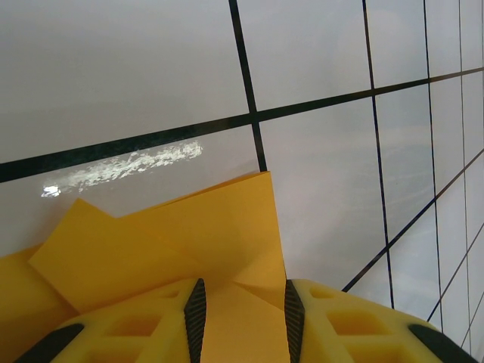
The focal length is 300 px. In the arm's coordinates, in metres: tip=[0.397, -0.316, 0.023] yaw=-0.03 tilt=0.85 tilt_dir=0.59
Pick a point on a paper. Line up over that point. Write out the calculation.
Paper: at (189, 234)
Where the gripper would land: (221, 282)
Gap right in the image ≈ -0.013 m
Gap up in the image ≈ 0.018 m
Image right, in the arm's axes = (cos(yaw), sin(yaw)) = (cos(-0.03), sin(-0.03)) = (1.000, -0.030)
Image up, in the arm's axes = (-sin(yaw), cos(yaw)) = (0.030, 1.000)
Move = gap right · image right + gap up · image up = -0.013 · (1.000, -0.030) + 0.018 · (0.030, 1.000) = (-0.012, 0.018) m
New position = tip + move = (0.397, -0.316) + (-0.012, 0.018) = (0.385, -0.298) m
Length of the move = √((-0.012)² + 0.018²) = 0.022 m
Already lined up (within 0.02 m)? 0.022 ≥ 0.02, so no
